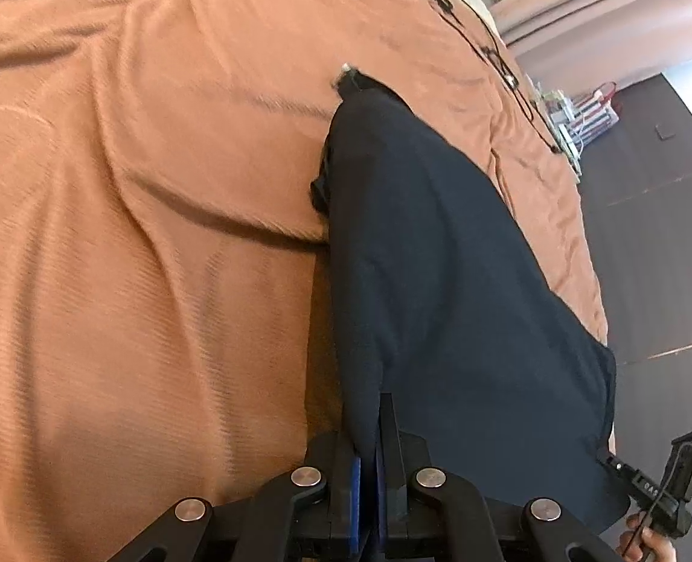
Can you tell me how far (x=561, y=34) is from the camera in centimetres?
107.0

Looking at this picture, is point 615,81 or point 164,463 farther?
point 615,81

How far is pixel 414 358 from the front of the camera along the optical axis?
0.136 meters

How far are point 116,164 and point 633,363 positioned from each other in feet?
5.016

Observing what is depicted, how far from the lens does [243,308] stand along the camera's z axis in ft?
0.415

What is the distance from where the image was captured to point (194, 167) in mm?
130

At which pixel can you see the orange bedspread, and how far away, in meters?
(89, 249), 0.099 meters

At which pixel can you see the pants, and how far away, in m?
(451, 274), 0.154 m

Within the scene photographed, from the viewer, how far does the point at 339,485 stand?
72 mm

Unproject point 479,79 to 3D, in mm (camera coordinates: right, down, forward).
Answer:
(168, -265, 413)

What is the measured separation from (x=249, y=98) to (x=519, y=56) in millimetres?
1548

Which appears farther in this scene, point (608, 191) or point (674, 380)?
point (608, 191)

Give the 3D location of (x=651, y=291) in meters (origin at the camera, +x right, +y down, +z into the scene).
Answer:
(1.152, 0.018, 1.068)

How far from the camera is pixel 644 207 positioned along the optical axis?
1154mm

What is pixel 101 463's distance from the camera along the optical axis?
8.1cm

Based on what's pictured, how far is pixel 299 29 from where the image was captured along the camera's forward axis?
0.213 metres

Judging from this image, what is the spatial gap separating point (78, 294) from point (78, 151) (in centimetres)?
5.3

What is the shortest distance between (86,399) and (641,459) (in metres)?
1.533
